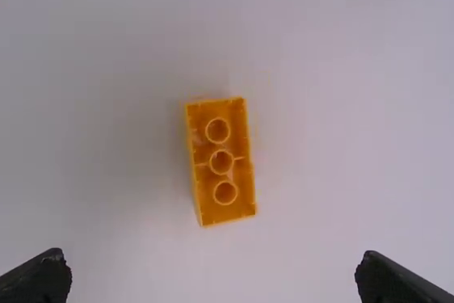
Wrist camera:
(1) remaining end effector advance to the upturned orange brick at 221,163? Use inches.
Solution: 3.0 inches
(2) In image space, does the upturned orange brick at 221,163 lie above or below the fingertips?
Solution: above
